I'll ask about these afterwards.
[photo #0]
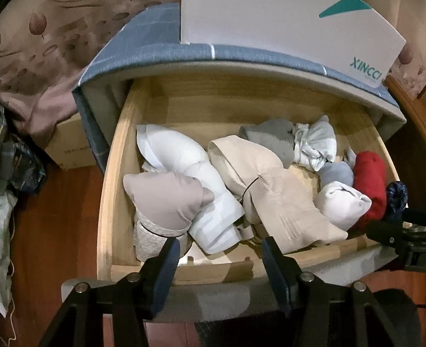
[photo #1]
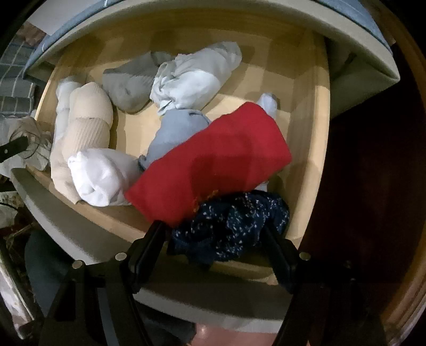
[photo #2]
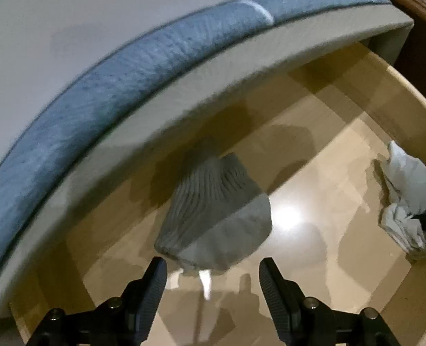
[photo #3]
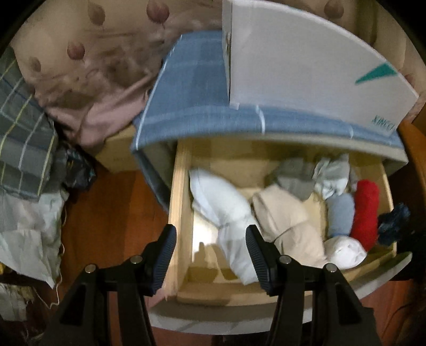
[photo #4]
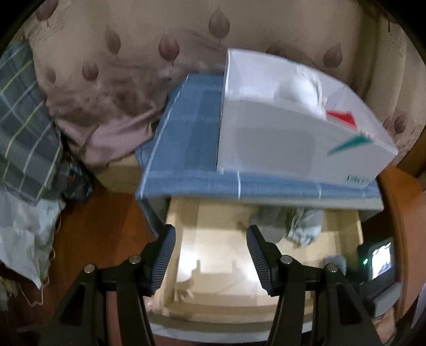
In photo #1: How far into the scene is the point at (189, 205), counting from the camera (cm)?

11.0 cm

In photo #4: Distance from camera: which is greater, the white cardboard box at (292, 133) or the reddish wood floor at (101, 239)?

the reddish wood floor

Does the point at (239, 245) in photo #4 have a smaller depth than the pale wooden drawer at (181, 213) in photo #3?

no

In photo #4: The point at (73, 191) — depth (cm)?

58.2 cm

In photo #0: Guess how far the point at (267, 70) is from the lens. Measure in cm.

15.6 cm

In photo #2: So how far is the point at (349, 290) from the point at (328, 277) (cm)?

2.3 cm

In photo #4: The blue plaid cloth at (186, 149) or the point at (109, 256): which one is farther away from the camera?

the point at (109, 256)

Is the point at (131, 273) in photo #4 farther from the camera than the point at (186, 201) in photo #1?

no

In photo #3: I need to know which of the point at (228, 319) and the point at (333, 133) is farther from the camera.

the point at (333, 133)

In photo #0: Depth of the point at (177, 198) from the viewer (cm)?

13.8 cm

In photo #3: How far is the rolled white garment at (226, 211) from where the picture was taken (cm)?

21.2 cm

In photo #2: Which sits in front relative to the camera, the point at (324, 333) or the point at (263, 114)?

the point at (324, 333)

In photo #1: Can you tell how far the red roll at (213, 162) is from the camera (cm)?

11.1 cm

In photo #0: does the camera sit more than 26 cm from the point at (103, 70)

no

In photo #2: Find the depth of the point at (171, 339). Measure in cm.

12.3 cm

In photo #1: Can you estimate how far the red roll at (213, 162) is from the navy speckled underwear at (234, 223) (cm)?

4.3 cm

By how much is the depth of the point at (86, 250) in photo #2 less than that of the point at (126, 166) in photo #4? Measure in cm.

34.6 cm

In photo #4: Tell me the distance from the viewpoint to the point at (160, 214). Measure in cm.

29.4 cm

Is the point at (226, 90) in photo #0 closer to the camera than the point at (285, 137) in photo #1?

no

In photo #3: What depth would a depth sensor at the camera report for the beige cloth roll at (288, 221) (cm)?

19.1 cm

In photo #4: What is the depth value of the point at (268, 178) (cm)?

21.6 cm

